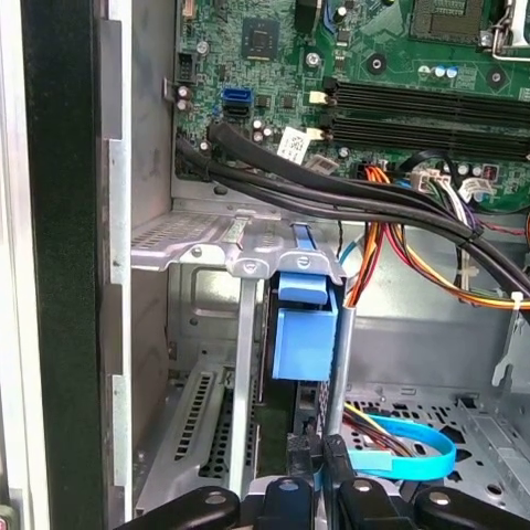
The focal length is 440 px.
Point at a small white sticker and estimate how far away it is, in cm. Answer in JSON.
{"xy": [292, 139], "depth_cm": 21.0}
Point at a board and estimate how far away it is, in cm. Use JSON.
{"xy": [433, 65], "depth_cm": 26.5}
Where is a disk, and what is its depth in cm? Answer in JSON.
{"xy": [305, 337], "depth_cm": 15.8}
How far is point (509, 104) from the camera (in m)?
0.270
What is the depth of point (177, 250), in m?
0.160
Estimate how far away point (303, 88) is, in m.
0.267
